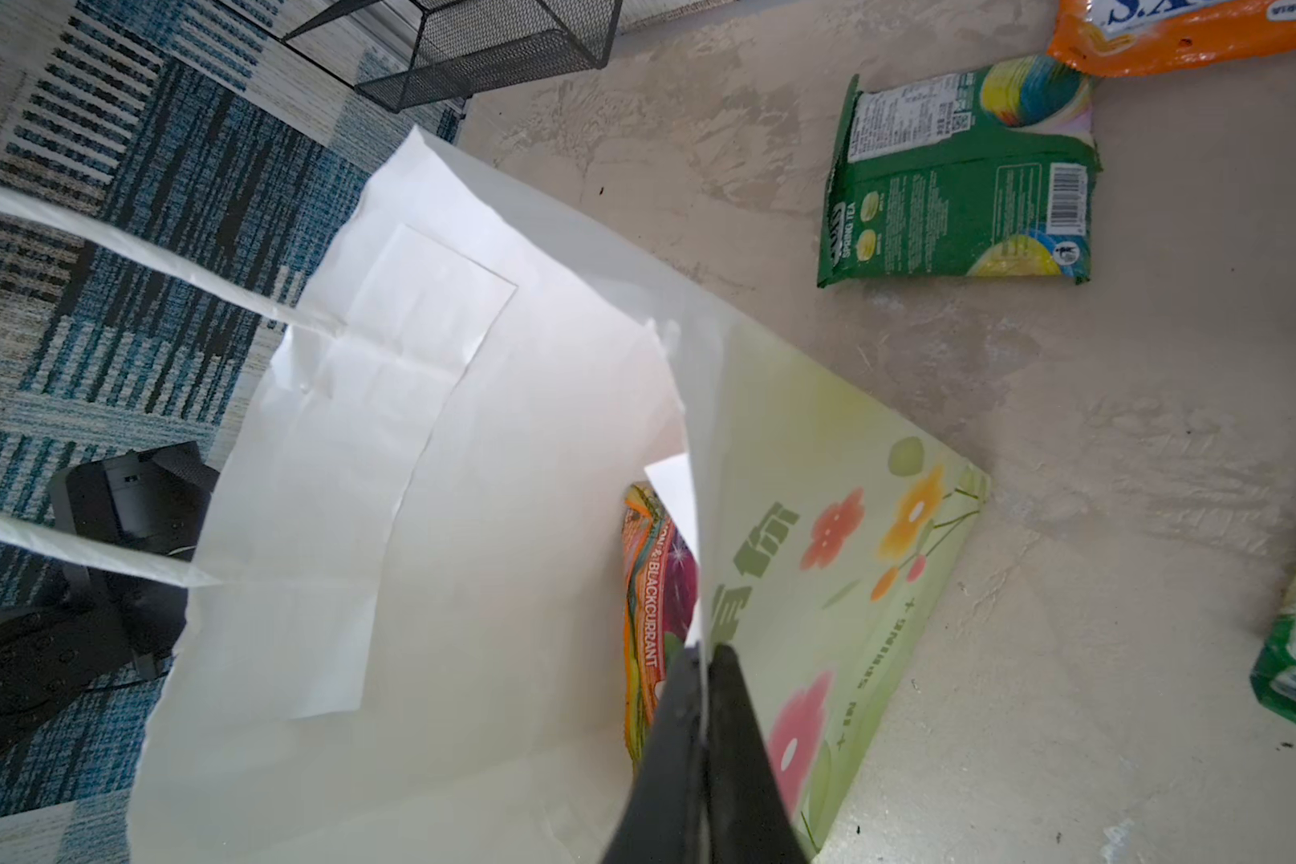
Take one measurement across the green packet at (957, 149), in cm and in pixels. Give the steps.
Physical size ≈ 12.0 cm
Edges: (956, 73), (959, 274)
Apparent size = √((959 - 956)² + (274 - 73)²) = 201 px
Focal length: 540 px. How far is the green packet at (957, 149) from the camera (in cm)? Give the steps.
Depth = focal length × physical size / apparent size = 540 × 12.0 / 201 = 32.2 cm
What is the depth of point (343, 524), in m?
0.202
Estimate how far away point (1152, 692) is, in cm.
23.7
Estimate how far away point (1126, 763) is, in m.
0.235
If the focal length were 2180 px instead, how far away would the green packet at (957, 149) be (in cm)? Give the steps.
Depth = focal length × physical size / apparent size = 2180 × 12.0 / 201 = 130.1 cm
